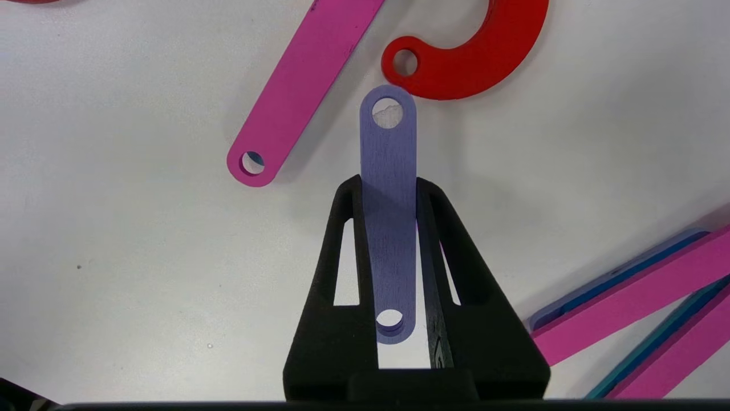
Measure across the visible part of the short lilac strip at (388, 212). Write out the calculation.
True span ≈ 9.0 cm
Edge pixels: (388, 85), (388, 344)
Span in the image = 344 - 85 = 259 px
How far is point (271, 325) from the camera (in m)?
0.179
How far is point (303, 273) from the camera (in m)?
0.170
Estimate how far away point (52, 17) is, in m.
0.134
